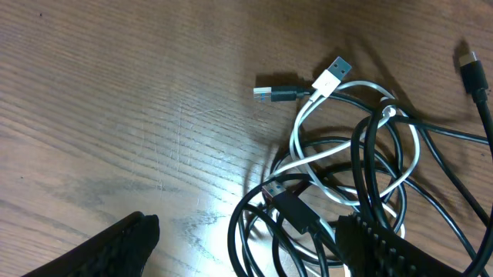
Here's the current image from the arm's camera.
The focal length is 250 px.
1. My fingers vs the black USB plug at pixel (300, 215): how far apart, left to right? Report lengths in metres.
Right by 0.031 metres.
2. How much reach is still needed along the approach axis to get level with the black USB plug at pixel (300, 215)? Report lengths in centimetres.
3.9 centimetres.
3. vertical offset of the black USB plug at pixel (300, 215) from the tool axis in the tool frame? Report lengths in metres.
Down by 0.031 metres.
